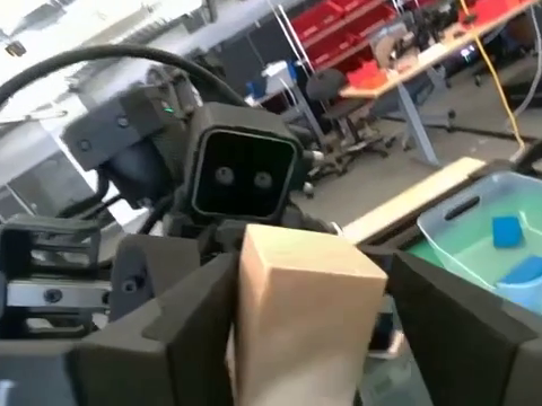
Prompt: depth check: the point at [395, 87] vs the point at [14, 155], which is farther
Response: the point at [14, 155]

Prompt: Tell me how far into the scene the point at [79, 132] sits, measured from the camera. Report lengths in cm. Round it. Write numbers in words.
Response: twenty-one centimetres

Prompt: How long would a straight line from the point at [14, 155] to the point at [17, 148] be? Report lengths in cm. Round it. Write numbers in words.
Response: eight centimetres

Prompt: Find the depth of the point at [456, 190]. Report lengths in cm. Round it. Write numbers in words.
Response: sixty-four centimetres

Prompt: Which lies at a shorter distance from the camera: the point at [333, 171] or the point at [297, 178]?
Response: the point at [297, 178]

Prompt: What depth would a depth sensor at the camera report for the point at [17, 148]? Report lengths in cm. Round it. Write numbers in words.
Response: three hundred sixty-six centimetres

